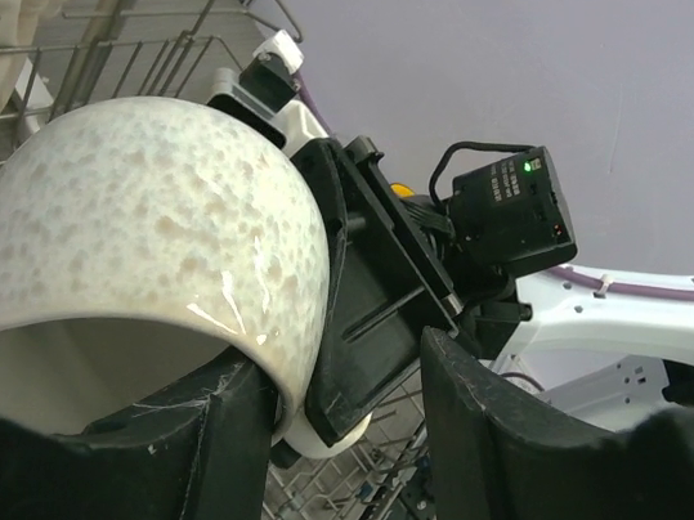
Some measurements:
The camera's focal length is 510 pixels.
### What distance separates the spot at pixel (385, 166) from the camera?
89.6 centimetres.

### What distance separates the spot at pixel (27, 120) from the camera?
48.5 centimetres.

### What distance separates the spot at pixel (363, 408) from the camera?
15.9 centimetres.

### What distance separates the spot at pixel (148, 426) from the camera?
7.3 centimetres.

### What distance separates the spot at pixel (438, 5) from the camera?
74.2 centimetres.

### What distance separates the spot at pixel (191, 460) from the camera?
6.7 centimetres.

